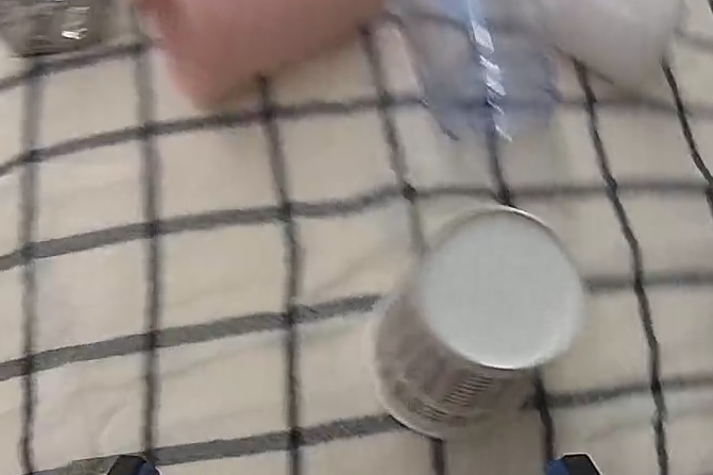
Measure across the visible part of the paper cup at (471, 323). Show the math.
Physical size ≈ 4.9 cm
Endpoints: (409, 272), (536, 376)
Size in the image = √((536 - 409)² + (376 - 272)²) = 164 px
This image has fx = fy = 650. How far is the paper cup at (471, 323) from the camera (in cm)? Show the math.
Distance from the camera = focal length × physical size / size in the image = 650 × 4.9 / 164 = 19.4 cm
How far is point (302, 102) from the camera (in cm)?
30.9
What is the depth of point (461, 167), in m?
0.31
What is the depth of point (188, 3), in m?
0.24
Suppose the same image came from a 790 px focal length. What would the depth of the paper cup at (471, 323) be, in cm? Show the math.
Distance from the camera = focal length × physical size / size in the image = 790 × 4.9 / 164 = 23.6 cm
